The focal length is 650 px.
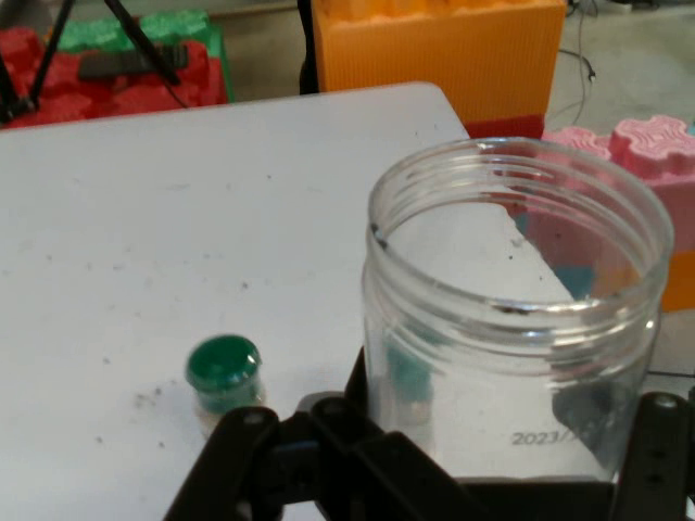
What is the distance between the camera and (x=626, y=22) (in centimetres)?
228.3

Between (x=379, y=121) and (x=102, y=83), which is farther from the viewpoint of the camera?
(x=102, y=83)

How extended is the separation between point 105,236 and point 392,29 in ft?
1.39

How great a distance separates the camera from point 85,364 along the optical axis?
18.12 inches

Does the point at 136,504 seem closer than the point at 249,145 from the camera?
Yes

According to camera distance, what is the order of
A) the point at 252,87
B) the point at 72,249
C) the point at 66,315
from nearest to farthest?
the point at 66,315 < the point at 72,249 < the point at 252,87

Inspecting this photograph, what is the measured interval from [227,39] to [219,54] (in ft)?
4.34

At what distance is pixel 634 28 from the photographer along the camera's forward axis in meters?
2.23

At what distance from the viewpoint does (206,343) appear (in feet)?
1.08

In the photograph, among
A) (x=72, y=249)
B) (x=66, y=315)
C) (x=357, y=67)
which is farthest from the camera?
(x=357, y=67)

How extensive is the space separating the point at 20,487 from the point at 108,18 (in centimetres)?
96.5

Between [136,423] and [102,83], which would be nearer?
[136,423]

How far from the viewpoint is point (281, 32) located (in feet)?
7.81

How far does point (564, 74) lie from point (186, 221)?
5.642 feet

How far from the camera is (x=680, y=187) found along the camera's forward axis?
3.370 feet

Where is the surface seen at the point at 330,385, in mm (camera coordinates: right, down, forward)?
(-11, 82, 433)

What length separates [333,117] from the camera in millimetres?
724

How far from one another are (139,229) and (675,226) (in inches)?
34.39

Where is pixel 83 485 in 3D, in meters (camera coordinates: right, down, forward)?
(-0.154, 0.131, 0.386)

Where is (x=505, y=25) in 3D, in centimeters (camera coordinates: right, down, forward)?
(19.2, -28.7, 80.3)

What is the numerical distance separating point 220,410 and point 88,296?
0.809 feet

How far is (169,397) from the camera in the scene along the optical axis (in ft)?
1.42

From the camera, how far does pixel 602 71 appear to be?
200.9cm
